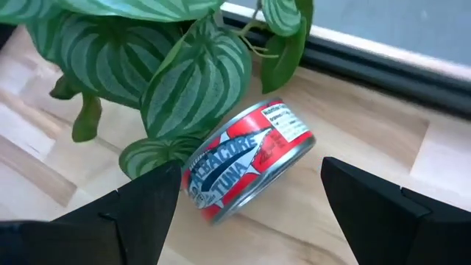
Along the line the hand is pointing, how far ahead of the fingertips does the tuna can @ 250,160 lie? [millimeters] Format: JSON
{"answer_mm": 7}
